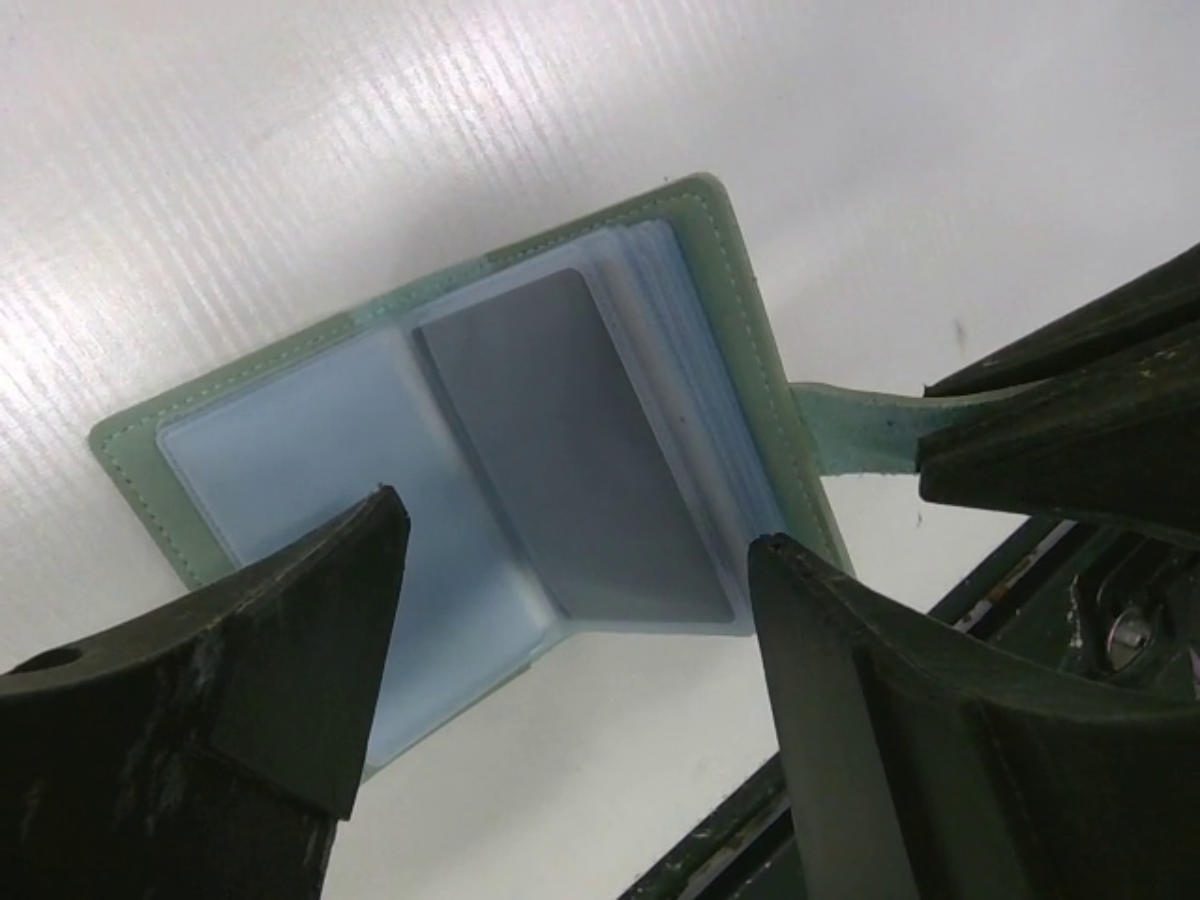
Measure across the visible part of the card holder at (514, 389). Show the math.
Actual size ≈ 10.3 cm
Opposite edges: (397, 291), (536, 655)
Size in pixels = √((536 - 397)² + (655 - 291)²) = 390 px
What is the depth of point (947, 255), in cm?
24.9
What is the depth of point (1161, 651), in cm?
33.6
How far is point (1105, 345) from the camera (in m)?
0.10
